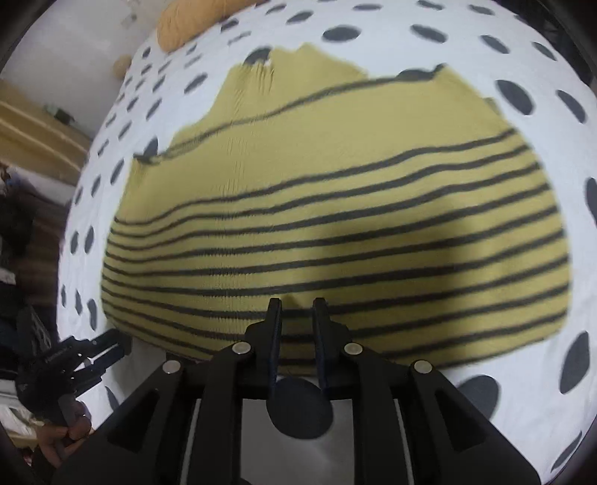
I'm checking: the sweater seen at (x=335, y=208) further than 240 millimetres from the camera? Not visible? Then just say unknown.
no
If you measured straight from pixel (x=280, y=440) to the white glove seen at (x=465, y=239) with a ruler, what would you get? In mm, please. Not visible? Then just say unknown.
unknown
